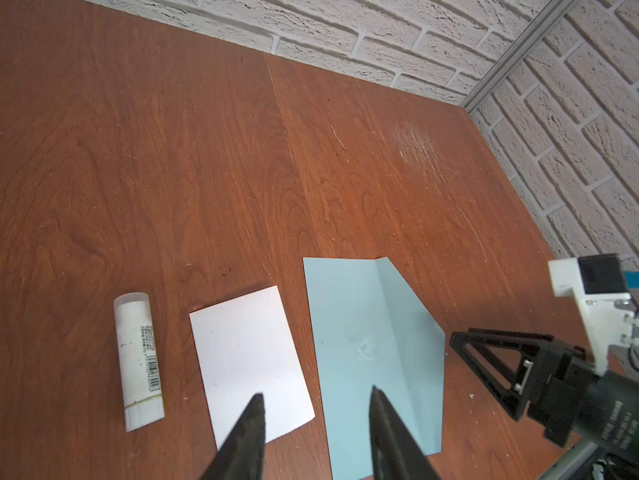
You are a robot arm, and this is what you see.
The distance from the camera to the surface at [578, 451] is 37.2 centimeters.
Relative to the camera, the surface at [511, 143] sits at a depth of 72.2 centimeters.
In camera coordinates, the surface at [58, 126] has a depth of 29.4 centimeters.
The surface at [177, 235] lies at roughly 29.1 centimeters from the camera.
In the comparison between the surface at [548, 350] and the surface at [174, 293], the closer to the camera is the surface at [548, 350].
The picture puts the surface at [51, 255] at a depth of 23.8 centimeters.
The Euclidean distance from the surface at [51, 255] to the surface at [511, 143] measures 92.4 centimeters.
